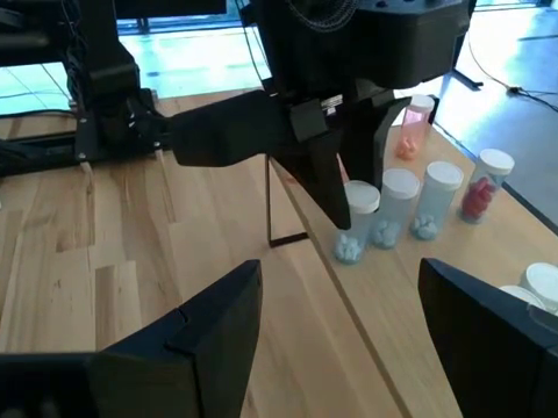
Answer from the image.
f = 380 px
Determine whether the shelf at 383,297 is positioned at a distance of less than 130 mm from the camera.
No
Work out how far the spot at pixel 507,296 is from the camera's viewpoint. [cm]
7.6 cm
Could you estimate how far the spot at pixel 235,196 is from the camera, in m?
0.561 m
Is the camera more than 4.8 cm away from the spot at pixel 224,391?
Yes
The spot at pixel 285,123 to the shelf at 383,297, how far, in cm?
13.9 cm
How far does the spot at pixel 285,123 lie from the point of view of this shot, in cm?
20.5 cm
